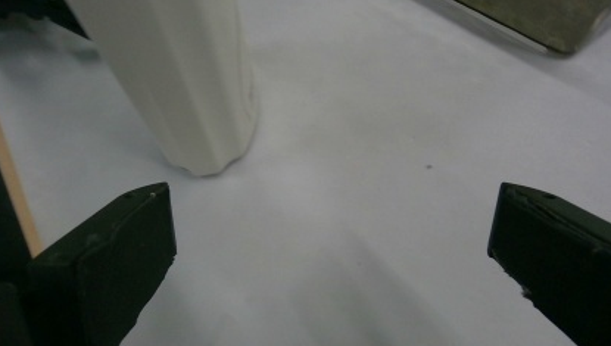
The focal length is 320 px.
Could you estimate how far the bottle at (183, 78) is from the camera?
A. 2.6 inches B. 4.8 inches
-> B. 4.8 inches
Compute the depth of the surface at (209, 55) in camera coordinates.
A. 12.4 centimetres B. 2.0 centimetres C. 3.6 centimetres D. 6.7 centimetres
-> A. 12.4 centimetres
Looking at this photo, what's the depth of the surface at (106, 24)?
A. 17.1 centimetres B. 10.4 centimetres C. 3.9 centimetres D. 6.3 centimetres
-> B. 10.4 centimetres
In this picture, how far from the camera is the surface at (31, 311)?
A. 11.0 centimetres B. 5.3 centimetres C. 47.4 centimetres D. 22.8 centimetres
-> B. 5.3 centimetres
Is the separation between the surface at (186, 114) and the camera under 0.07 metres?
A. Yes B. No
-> B. No
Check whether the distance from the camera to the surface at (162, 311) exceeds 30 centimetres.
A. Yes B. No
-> B. No
